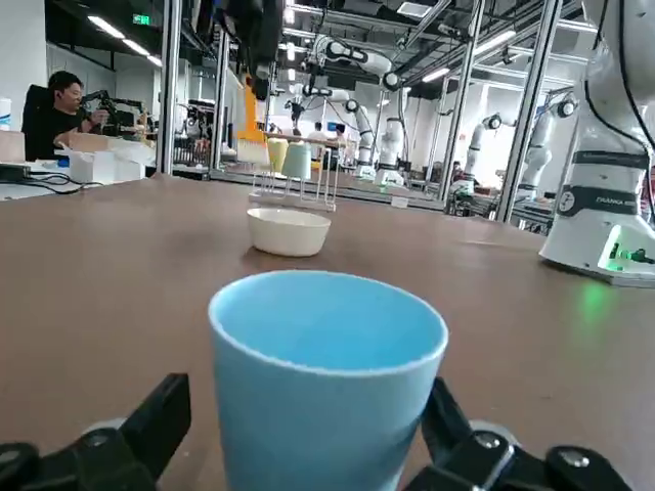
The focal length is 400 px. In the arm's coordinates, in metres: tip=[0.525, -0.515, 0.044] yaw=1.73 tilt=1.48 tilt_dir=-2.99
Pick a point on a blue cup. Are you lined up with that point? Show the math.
Blue cup: pixel (329, 357)
Where the gripper would land if it went straight down: (295, 481)
Offset right in the picture ≈ 0.007 m
Offset up in the picture ≈ 0.008 m
Picture right, in the arm's axes = (cos(yaw), sin(yaw)) = (cos(1.73), sin(1.73)) = (-0.159, 0.987)
Picture up, in the arm's axes = (-sin(yaw), cos(yaw)) = (-0.987, -0.159)
Move = offset right * picture right + offset up * picture up = 0.007 * (-0.159, 0.987) + 0.008 * (-0.987, -0.159) = (-0.009, 0.006) m
Target = tip + move = (0.525, -0.515) + (-0.009, 0.006) = (0.516, -0.509) m
Distance to move = sqrt((-0.009)^2 + 0.006^2) = 0.011 m
Lined up (within 0.02 m)? 0.011 < 0.02, so yes
